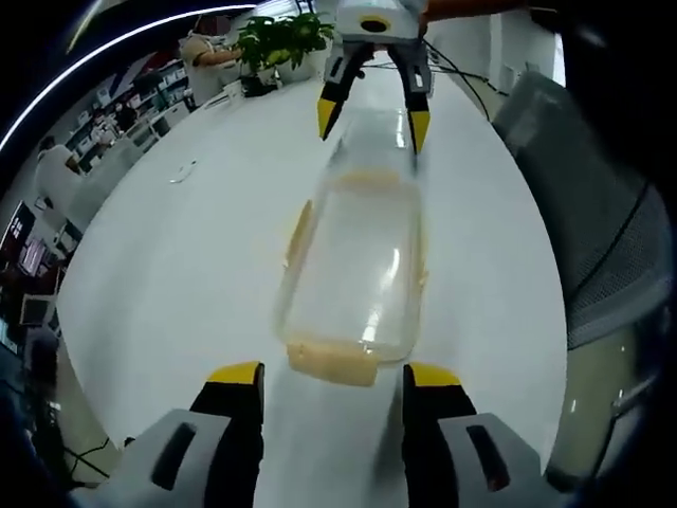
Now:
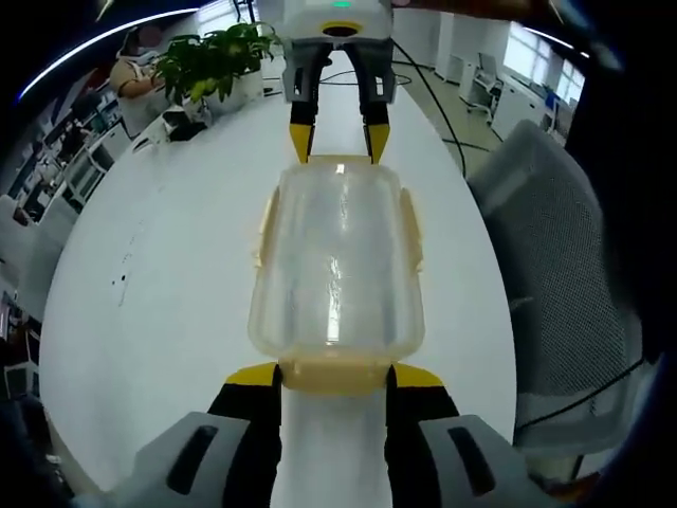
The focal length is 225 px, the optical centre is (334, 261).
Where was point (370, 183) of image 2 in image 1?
moved
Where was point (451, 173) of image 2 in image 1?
[477, 117]
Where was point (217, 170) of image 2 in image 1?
[289, 106]
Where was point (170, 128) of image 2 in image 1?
[243, 90]
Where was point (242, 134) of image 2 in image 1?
[311, 90]
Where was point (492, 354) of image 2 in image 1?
[519, 214]
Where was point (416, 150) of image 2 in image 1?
[449, 103]
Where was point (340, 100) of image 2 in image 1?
[391, 76]
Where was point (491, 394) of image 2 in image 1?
[526, 247]
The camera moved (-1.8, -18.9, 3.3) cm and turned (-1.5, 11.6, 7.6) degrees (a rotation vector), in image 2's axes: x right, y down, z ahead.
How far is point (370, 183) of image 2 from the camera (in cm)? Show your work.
Same point in image 1: it moved, so can't triangulate
Depth by eye ~ 21.9 cm
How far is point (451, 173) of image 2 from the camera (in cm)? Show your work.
Same point in image 1: (477, 117)
Lens distortion: too large to triangulate
Depth by eye ~ 33.4 cm
